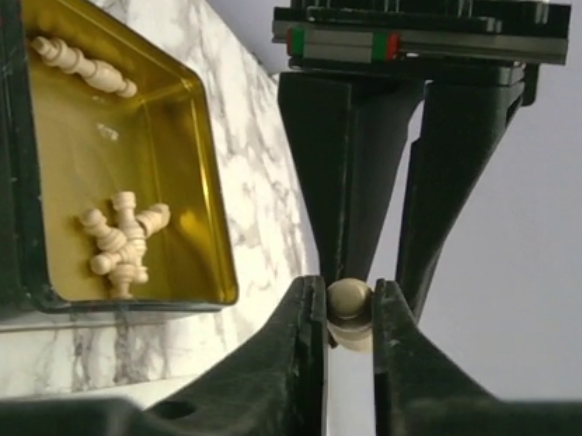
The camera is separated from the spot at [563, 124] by 0.637 m.
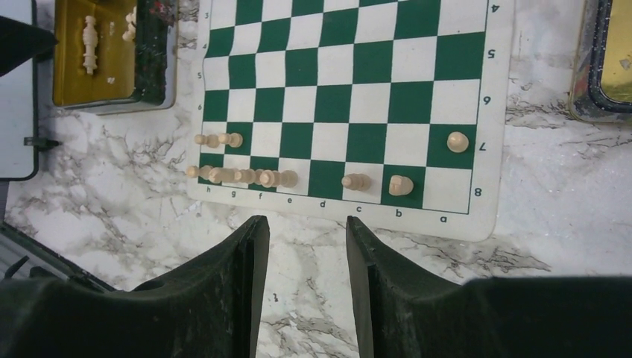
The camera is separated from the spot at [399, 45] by 0.289 m.
